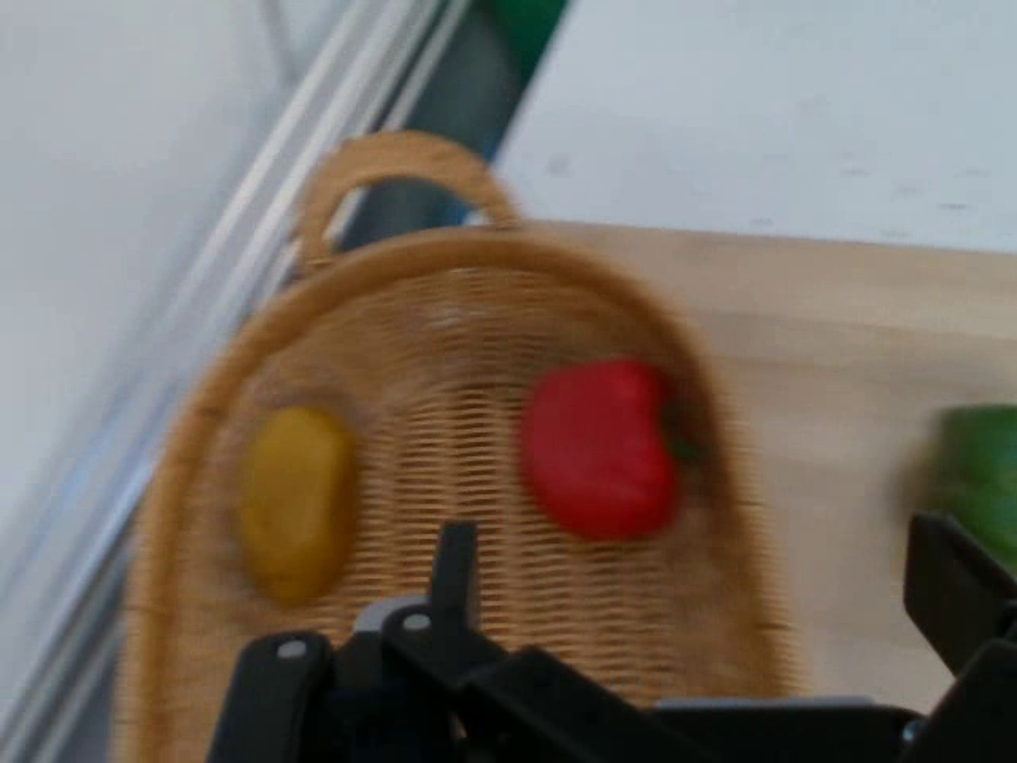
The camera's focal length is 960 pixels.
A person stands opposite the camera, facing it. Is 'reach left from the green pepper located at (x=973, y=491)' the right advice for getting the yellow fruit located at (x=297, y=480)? No.
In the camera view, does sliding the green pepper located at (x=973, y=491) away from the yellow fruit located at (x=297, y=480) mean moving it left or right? Right.
